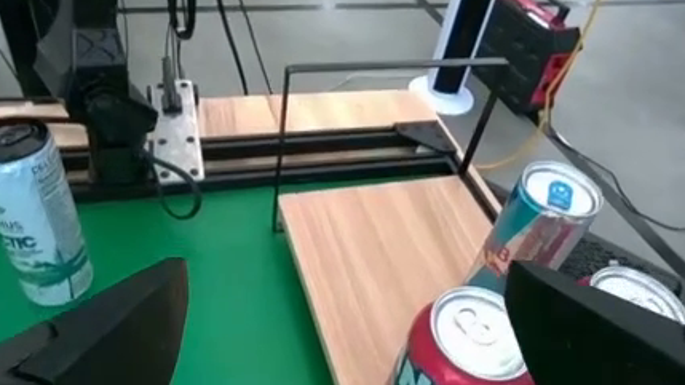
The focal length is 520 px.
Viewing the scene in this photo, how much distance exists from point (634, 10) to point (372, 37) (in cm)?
202.5

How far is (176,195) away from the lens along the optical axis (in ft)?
1.728

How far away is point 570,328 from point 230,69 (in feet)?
8.013

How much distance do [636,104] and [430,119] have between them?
241.3cm

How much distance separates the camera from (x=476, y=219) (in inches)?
20.08

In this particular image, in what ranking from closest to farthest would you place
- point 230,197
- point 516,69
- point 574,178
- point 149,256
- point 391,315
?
point 574,178, point 391,315, point 149,256, point 230,197, point 516,69

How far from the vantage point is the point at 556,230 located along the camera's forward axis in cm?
33.7

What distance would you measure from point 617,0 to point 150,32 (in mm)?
3150

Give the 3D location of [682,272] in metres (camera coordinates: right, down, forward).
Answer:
(1.163, 0.275, 1.850)

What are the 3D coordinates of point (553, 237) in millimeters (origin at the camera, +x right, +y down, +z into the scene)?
(135, 29, 342)

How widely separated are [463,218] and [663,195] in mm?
2015

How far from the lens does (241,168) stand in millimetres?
552

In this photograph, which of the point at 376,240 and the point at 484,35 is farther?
the point at 484,35

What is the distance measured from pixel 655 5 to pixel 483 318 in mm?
4304

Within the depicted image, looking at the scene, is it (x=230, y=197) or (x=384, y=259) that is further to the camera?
(x=230, y=197)

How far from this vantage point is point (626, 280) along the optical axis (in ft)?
1.011

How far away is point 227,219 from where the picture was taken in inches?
20.29

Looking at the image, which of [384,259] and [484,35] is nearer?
[384,259]

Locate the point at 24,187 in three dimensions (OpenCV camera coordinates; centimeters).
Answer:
(-21.2, -0.3, 32.6)

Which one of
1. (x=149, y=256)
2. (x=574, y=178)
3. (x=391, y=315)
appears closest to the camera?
(x=574, y=178)

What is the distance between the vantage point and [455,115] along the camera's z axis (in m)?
2.340

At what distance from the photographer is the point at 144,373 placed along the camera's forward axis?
8.2 centimetres

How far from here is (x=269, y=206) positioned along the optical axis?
538 mm
